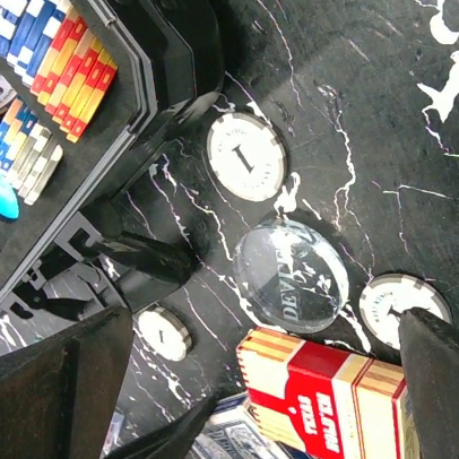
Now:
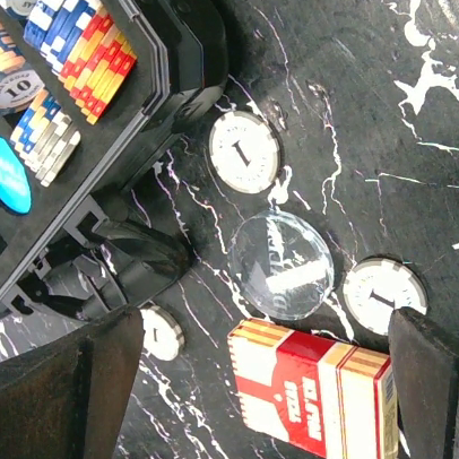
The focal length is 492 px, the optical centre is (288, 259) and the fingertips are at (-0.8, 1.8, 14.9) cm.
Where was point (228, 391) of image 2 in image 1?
[240, 392]
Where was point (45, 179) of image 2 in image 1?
[28, 198]
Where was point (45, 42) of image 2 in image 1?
[11, 52]
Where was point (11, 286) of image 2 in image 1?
[8, 293]
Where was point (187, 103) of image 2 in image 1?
[178, 114]
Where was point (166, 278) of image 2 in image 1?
[168, 285]
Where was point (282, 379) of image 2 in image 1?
[295, 393]
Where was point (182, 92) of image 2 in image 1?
[172, 106]
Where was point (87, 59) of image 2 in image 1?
[60, 73]
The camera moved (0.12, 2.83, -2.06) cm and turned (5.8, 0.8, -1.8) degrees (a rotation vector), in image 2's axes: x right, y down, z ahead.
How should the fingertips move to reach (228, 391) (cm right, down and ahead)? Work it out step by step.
Same point in image 1: (240, 392)
Lens distortion: small
With the camera's turn undone = (240, 392) rotated by (-5.8, -0.8, 1.8) degrees = (226, 446)
Disparity in y = 446 - 391 = 55 px
Pixels from centre = 446 - 259 = 187 px
Depth = (focal length * move down - pixels from centre * move ahead) / disparity = (492 * 2.83 - 187 * (-2.06)) / 55 = (1392.36 - (-385.22)) / 55 = 1777.58 / 55 = 32.3 cm
Right of the camera = (x - centre x) * depth / focal length = (228 - 288) * 32.3 / 492 = -3.9 cm
Down from the camera = (y - centre y) * depth / focal length = (391 - 259) * 32.3 / 492 = 8.7 cm
From the fingertips = (right, down, depth) - fingertips = (-3.9, 8.7, 32.3) - (-0.8, 1.8, 14.9) = (-3.1, 6.9, 17.4) cm
Between the fingers? no
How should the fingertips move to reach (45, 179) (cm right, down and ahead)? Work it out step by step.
Same point in image 1: (28, 198)
Lens distortion: small
With the camera's turn undone = (28, 198) rotated by (-5.8, -0.8, 1.8) degrees = (23, 240)
Disparity in y = 240 - 179 = 61 px
Pixels from centre = 240 - 259 = -19 px
Depth = (focal length * move down - pixels from centre * move ahead) / disparity = (492 * 2.83 - (-19) * (-2.06)) / 61 = (1392.36 - 39.14) / 61 = 1353.22 / 61 = 22.2 cm
Right of the camera = (x - centre x) * depth / focal length = (45 - 288) * 22.2 / 492 = -11.0 cm
Down from the camera = (y - centre y) * depth / focal length = (179 - 259) * 22.2 / 492 = -3.6 cm
From the fingertips = (right, down, depth) - fingertips = (-11.0, -3.6, 22.2) - (-0.8, 1.8, 14.9) = (-10.2, -5.4, 7.3) cm
Between the fingers? no
